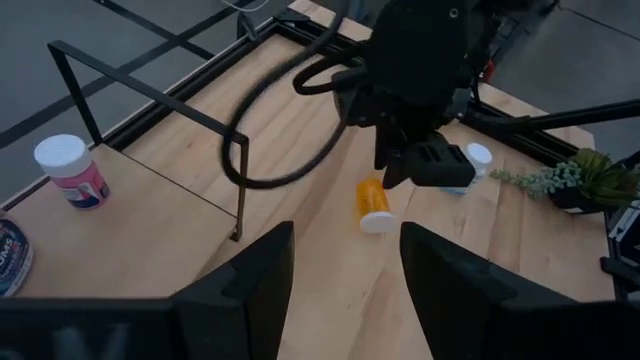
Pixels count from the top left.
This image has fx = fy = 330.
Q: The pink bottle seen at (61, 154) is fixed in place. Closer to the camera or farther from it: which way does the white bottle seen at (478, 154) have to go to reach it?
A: closer
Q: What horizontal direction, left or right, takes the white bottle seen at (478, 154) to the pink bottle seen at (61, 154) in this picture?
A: left
